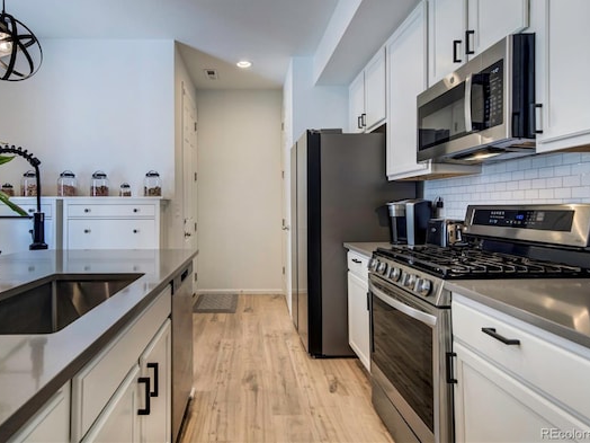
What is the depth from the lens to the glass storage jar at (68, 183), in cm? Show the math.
Edges: (66, 170), (66, 196)
Actual span across the line of sight ≈ 24.1 cm
Span in the image = 196 - 170 = 26 px
Focal length ≈ 350 px
Depth = focal length · actual span / span in the image = 350 · 24.1 / 26 = 324.4 cm
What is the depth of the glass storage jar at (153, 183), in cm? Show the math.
Edges: (152, 170), (152, 196)
Actual span across the line of sight ≈ 24.7 cm
Span in the image = 196 - 170 = 26 px
Depth = focal length · actual span / span in the image = 350 · 24.7 / 26 = 332.5 cm
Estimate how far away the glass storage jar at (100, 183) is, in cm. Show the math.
Edges: (99, 170), (99, 196)
Actual span across the line of sight ≈ 24.1 cm
Span in the image = 196 - 170 = 26 px
Depth = focal length · actual span / span in the image = 350 · 24.1 / 26 = 324.4 cm
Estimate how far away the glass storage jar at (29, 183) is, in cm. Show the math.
Edges: (29, 170), (29, 196)
Actual span across the line of sight ≈ 24.4 cm
Span in the image = 196 - 170 = 26 px
Depth = focal length · actual span / span in the image = 350 · 24.4 / 26 = 328.5 cm
